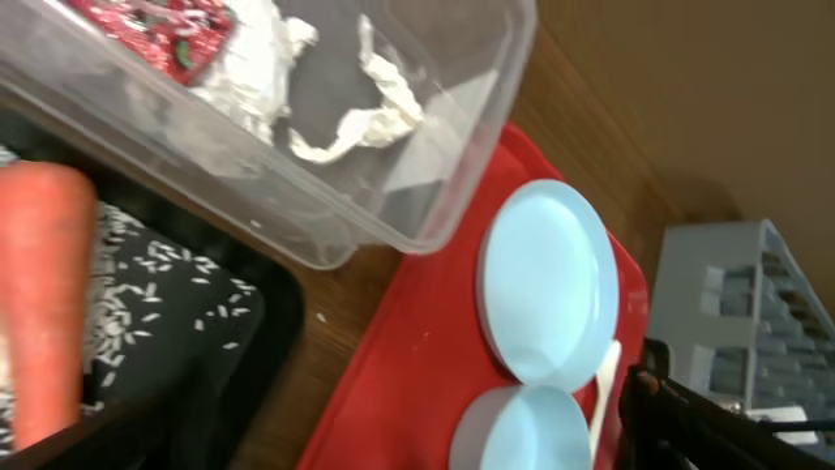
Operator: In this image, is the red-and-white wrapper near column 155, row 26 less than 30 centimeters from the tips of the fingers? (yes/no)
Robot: Yes.
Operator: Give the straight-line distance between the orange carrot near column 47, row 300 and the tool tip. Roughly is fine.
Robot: 16 centimeters.
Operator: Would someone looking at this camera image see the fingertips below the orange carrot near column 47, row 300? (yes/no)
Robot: Yes.
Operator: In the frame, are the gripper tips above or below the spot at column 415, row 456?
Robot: Above.
